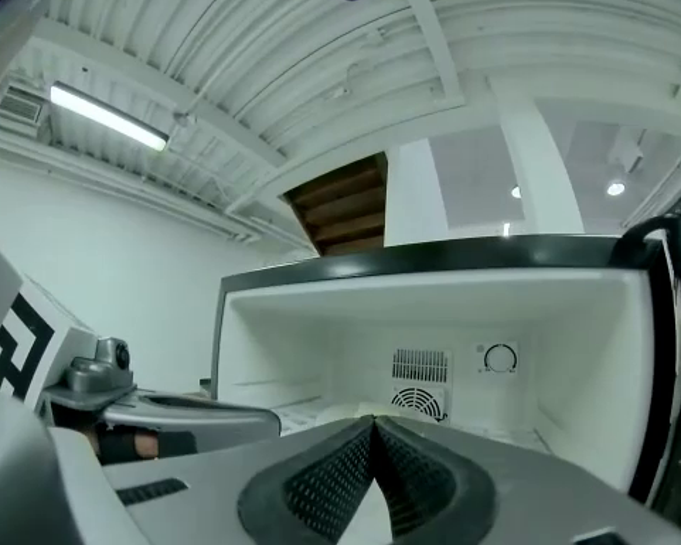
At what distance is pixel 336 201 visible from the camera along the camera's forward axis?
336.1 cm

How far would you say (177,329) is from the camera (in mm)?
3431

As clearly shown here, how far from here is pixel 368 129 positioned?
7.147 ft

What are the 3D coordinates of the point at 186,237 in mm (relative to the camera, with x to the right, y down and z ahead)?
(-2961, -759, 3779)

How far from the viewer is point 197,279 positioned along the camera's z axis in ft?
12.641

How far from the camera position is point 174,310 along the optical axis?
3.459 m

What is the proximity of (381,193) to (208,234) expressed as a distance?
3427 millimetres

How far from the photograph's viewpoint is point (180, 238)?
3696mm

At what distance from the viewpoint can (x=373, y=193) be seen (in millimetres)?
3013

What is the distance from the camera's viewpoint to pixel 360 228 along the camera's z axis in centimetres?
335.2

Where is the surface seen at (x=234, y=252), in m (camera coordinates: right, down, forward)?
(-2.270, -0.466, 4.471)

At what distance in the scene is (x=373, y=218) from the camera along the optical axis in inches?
128.77

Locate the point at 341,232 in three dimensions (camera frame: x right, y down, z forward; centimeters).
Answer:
(1.8, -65.5, 354.9)

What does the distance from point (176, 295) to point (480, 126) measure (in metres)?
5.045
